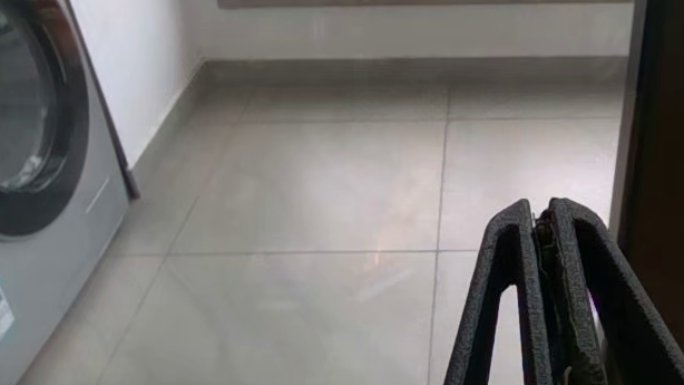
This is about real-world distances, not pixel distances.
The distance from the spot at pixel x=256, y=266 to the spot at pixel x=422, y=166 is 0.43 metres.
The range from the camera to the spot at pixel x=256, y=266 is 1.40 metres.
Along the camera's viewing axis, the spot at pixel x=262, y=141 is 1.73 metres out.
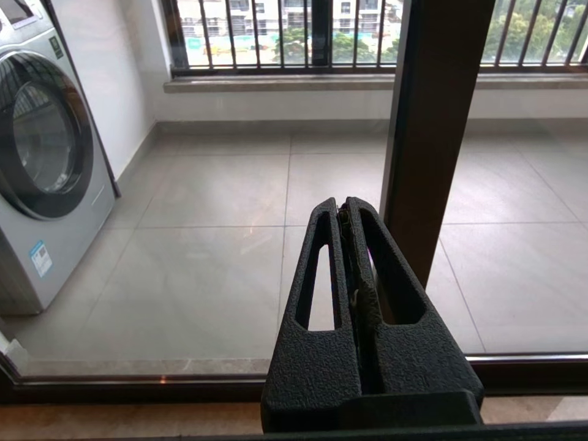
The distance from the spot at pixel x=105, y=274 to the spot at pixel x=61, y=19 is 0.88 metres.
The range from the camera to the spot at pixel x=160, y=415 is 1.01 metres.
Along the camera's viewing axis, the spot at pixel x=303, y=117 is 2.02 metres out.
